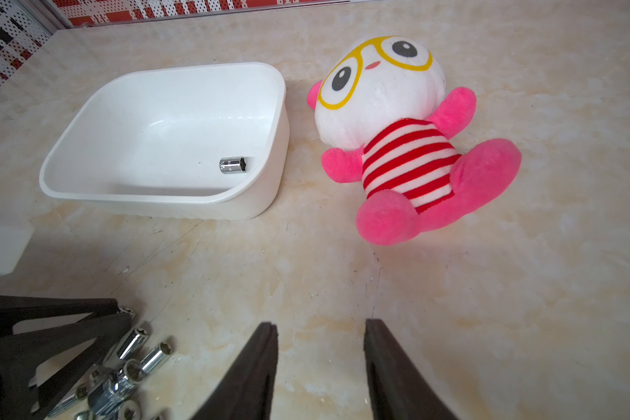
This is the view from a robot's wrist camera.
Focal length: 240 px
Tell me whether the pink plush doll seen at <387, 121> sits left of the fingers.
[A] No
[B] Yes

A

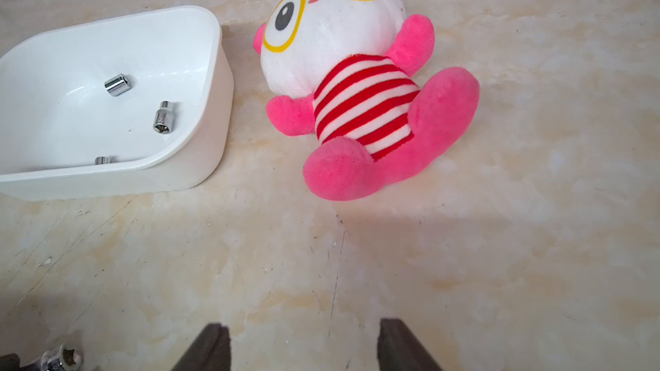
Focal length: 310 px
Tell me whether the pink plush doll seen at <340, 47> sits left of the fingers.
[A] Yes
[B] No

B

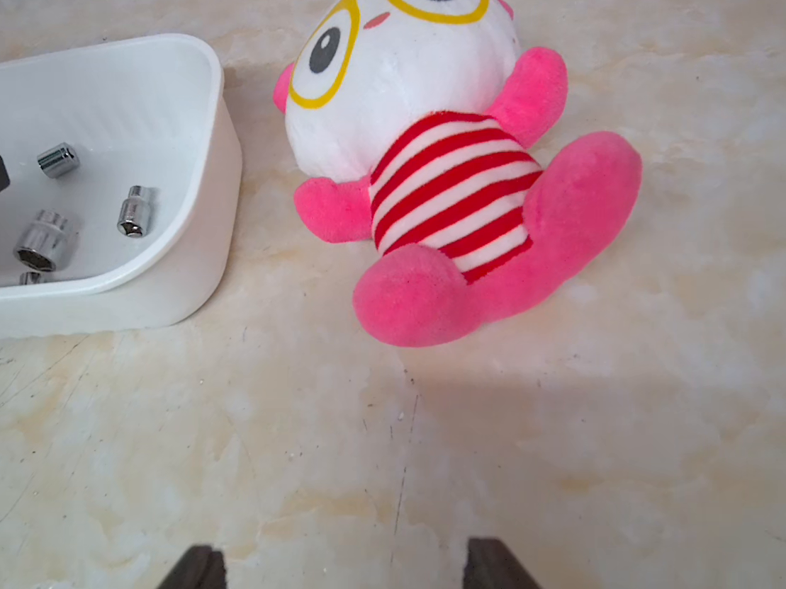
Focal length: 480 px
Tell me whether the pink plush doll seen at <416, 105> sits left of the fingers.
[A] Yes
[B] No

B

